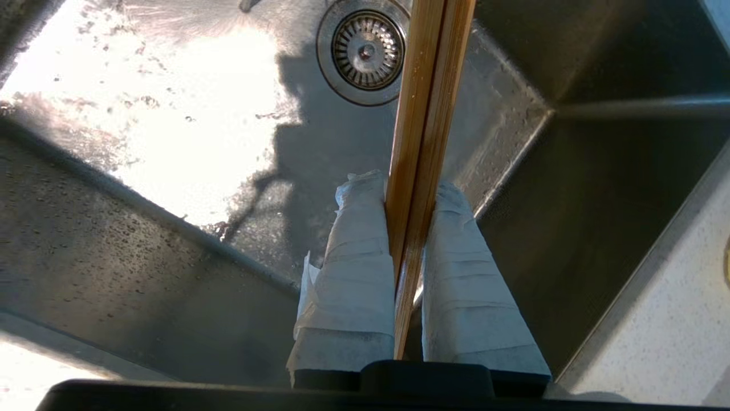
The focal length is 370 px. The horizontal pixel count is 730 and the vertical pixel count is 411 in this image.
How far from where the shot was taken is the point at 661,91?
0.362m

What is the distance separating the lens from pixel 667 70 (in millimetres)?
347

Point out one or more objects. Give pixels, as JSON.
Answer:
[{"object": "wet sink floor", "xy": [171, 131]}, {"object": "drain strainer", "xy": [365, 52]}]

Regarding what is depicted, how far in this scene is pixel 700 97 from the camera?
1.109 ft

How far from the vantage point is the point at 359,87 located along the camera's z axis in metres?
0.445

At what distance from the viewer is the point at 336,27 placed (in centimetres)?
42.5

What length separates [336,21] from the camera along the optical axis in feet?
1.394

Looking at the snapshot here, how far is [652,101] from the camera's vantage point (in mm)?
376
